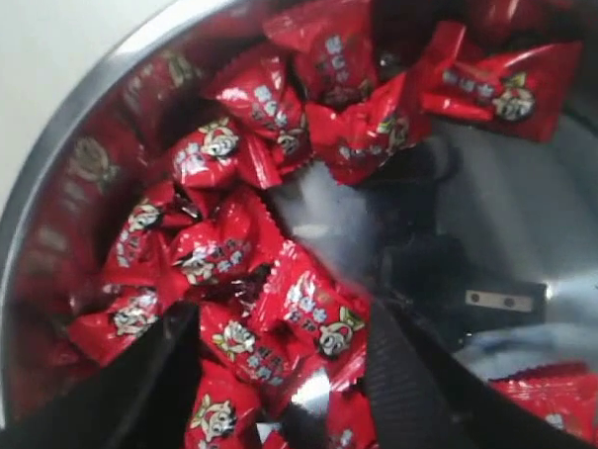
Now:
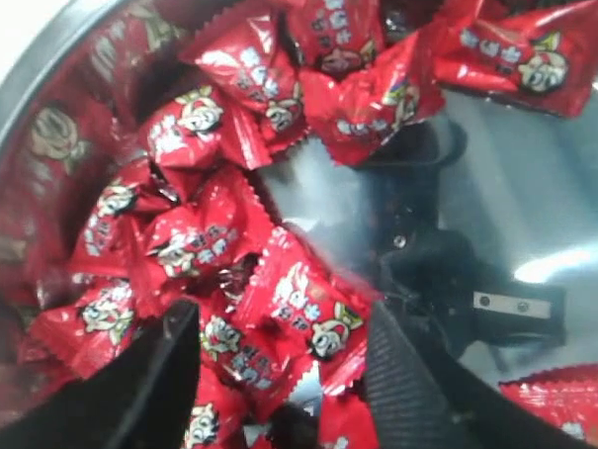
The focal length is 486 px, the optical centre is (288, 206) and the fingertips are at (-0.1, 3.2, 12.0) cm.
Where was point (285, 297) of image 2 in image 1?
[295, 302]
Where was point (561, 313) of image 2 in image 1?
[542, 306]
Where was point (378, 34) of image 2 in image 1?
[372, 73]
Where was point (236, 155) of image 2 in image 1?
[251, 177]
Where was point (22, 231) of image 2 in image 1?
[57, 246]
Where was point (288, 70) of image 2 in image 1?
[295, 104]
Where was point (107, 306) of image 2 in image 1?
[135, 312]
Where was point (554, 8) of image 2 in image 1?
[519, 52]
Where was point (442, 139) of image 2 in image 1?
[439, 159]
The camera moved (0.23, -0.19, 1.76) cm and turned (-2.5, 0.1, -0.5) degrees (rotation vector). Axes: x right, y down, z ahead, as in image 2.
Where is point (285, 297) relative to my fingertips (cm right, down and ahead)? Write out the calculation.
Match in image 1: (295, 302)
Lens distortion: small
Corrected for the turn = (295, 302) rotated by (2.5, -0.1, 0.5) degrees = (293, 280)
Parallax in y = 280 - 297 = -17 px
Pixels from centre = 280 - 206 = 74 px
Depth = (focal length · move down - pixels from centre · move ahead) / parallax = (486 · (-0.19) - 74 · 1.76) / (-17) = (-92.34 - 130.24) / (-17) = -222.58 / (-17) = 13.1 cm
Right of the camera = (x - centre x) · depth / focal length = (285 - 288) · 13.1 / 486 = -0.1 cm
Down from the camera = (y - centre y) · depth / focal length = (297 - 206) · 13.1 / 486 = 2.5 cm
Offset = (right, down, depth) - fingertips = (-0.1, 2.5, 13.1) - (-0.1, 3.2, 12.0) = (0.0, -0.7, 1.1) cm
Is that point where the fingertips would close? maybe
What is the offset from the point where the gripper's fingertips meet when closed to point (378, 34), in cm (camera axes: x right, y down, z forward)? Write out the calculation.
Match in image 1: (372, 73)
Lens distortion: small
Corrected for the turn = (372, 73) rotated by (2.5, -0.1, 0.5) degrees = (373, 51)
Parallax in y = 51 - 34 = 17 px
Pixels from centre = 51 - 206 = -155 px
Depth = (focal length · move down - pixels from centre · move ahead) / parallax = (486 · (-0.19) - (-155) · 1.76) / 17 = (-92.34 - (-272.8)) / 17 = 180.46 / 17 = 10.6 cm
Right of the camera = (x - centre x) · depth / focal length = (378 - 288) · 10.6 / 486 = 2.0 cm
Down from the camera = (y - centre y) · depth / focal length = (34 - 206) · 10.6 / 486 = -3.8 cm
Offset = (right, down, depth) - fingertips = (2.0, -3.8, 10.6) - (-0.1, 3.2, 12.0) = (2.1, -7.0, -1.4) cm
Is that point where the fingertips would close? no
